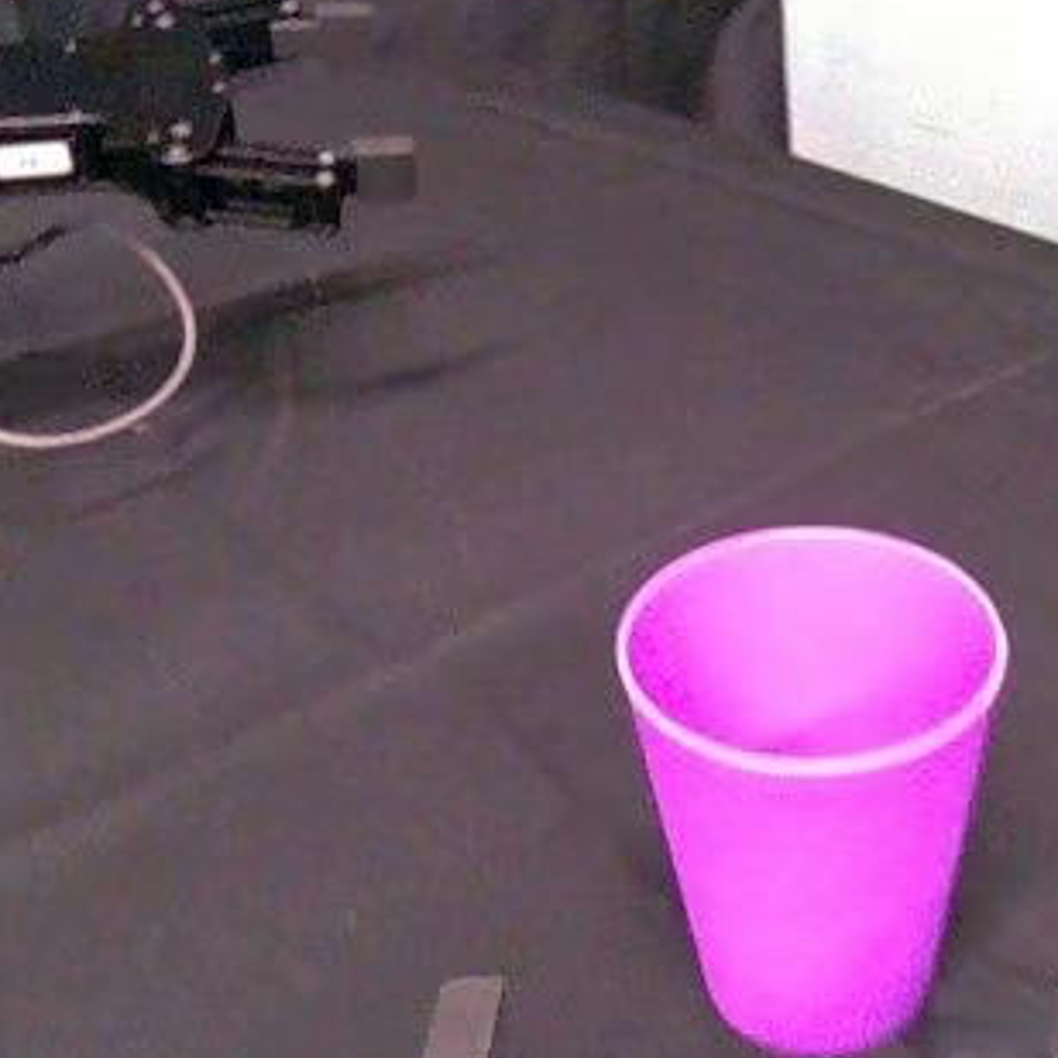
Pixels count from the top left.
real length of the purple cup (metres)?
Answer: 0.092
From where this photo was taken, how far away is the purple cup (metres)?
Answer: 0.259
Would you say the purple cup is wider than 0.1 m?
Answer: Nope.
